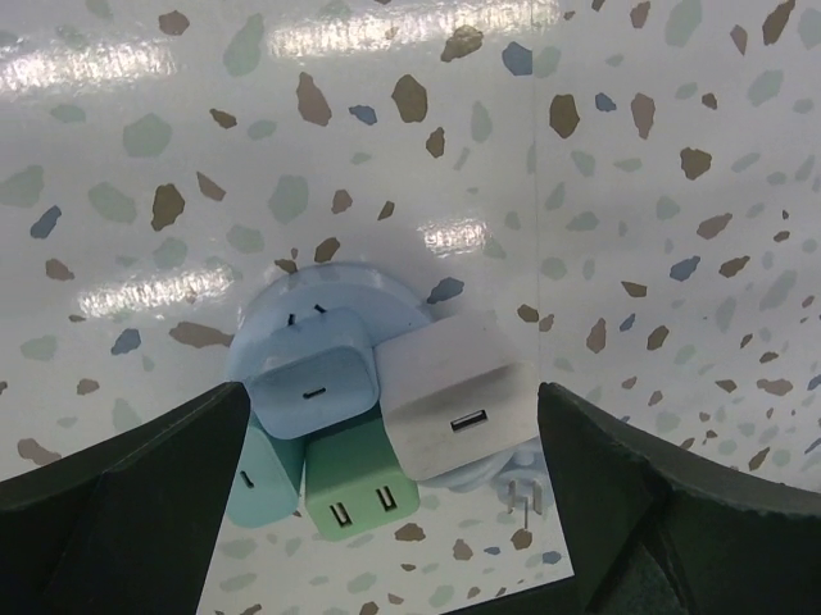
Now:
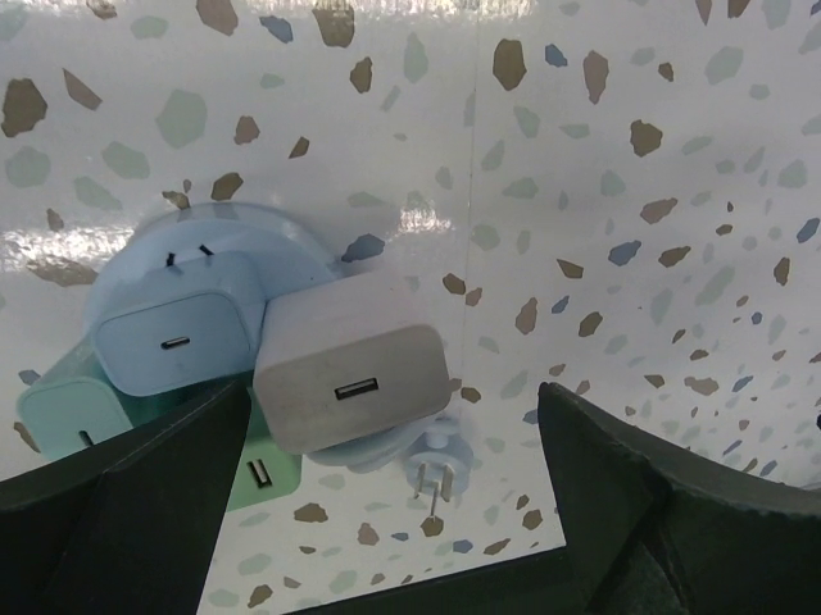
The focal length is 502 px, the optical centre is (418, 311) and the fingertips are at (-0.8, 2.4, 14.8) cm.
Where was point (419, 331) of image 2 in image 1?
[517, 367]
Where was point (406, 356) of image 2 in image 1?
[508, 389]
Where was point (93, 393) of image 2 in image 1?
[251, 439]
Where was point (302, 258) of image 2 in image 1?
[397, 306]
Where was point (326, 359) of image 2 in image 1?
[442, 397]
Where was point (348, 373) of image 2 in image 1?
[461, 407]
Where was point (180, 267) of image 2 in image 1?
[300, 325]
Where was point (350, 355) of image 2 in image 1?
[462, 392]
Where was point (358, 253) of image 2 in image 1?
[441, 294]
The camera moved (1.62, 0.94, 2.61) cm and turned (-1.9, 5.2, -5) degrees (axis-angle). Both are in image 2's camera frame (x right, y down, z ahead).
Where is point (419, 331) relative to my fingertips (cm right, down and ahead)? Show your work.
Match in image 1: (517, 367)
Lens distortion: small
With the camera's turn undone = (517, 367) rotated by (1.9, -5.2, 5) degrees = (466, 356)
Disparity in x = 466 − 419 = 47 px
Pixels from centre = 466 − 418 = 48 px
Depth = (focal length × move right − pixels from centre × move ahead) ÷ disparity = (502 × 1.62 − 48 × 2.61) ÷ 47 = (813.24 − 125.28) ÷ 47 = 687.96 ÷ 47 = 14.6 cm
Right of the camera = (x − centre x) × depth ÷ focal length = (419 − 418) × 14.6 ÷ 502 = 0.0 cm
Down from the camera = (y − centre y) × depth ÷ focal length = (331 − 311) × 14.6 ÷ 502 = 0.6 cm
From the fingertips = (right, down, depth) − fingertips = (0.0, 0.6, 14.6) − (-0.8, 2.4, 14.8) = (0.8, -1.8, -0.2) cm
If I closed now, would that point be between the fingertips? maybe
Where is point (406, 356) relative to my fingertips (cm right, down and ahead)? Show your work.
Match in image 1: (508, 389)
Lens distortion: small
With the camera's turn undone = (508, 389) rotated by (1.9, -5.2, 5) degrees = (455, 377)
Disparity in x = 455 − 406 = 49 px
Pixels from centre = 455 − 418 = 37 px
Depth = (focal length × move right − pixels from centre × move ahead) ÷ disparity = (502 × 1.62 − 37 × 2.61) ÷ 49 = (813.24 − 96.57) ÷ 49 = 716.67 ÷ 49 = 14.6 cm
Right of the camera = (x − centre x) × depth ÷ focal length = (406 − 418) × 14.6 ÷ 502 = -0.3 cm
Down from the camera = (y − centre y) × depth ÷ focal length = (356 − 311) × 14.6 ÷ 502 = 1.3 cm
From the fingertips = (right, down, depth) − fingertips = (-0.3, 1.3, 14.6) − (-0.8, 2.4, 14.8) = (0.5, -1.1, -0.2) cm
If I closed now, would that point be between the fingertips? maybe
